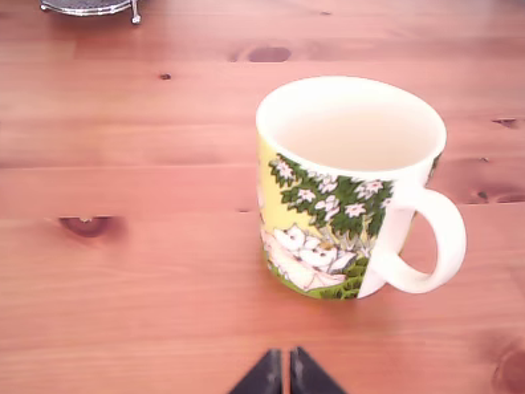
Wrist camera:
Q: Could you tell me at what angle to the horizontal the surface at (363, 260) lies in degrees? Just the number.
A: 81
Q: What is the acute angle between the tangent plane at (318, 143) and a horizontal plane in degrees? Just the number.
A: 74
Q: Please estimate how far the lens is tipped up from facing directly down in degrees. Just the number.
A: 51
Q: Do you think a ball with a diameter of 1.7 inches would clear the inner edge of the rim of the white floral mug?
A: yes
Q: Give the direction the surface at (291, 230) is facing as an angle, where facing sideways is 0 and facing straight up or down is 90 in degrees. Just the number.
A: 4
